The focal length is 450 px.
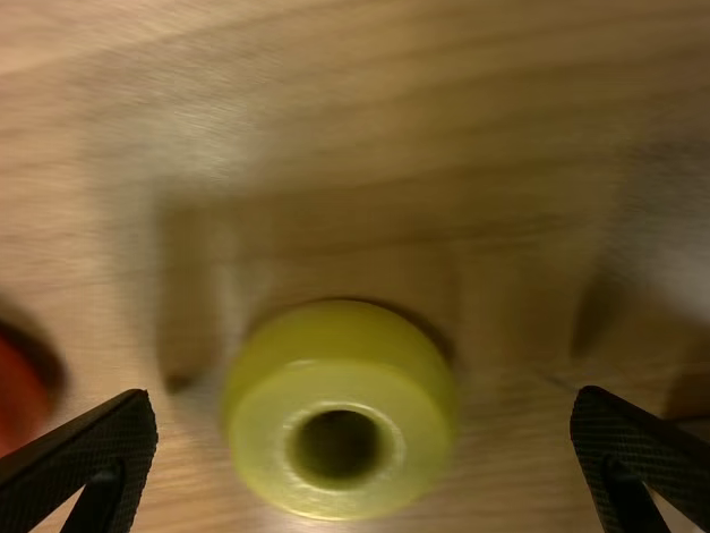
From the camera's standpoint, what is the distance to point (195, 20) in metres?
0.07

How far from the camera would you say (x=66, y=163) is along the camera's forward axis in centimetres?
8.2

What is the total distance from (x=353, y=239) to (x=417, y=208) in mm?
14

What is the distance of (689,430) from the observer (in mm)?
106

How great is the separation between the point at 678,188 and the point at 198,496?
0.13 m

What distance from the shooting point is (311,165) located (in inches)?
3.22

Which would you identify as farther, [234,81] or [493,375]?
[493,375]

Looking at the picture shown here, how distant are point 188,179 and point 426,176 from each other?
4.5 cm

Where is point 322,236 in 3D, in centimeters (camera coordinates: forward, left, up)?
(8.8, 0.6, 0.6)

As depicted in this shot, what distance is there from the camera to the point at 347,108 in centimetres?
7.8

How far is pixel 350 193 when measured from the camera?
84mm

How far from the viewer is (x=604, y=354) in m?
0.10

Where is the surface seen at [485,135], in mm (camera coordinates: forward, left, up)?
(80, -24, 24)

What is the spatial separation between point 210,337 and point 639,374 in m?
0.10

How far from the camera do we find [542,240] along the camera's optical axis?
88 millimetres

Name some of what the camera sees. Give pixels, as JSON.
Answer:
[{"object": "yellow ring", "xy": [336, 373]}]

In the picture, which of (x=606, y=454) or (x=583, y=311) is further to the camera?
(x=583, y=311)
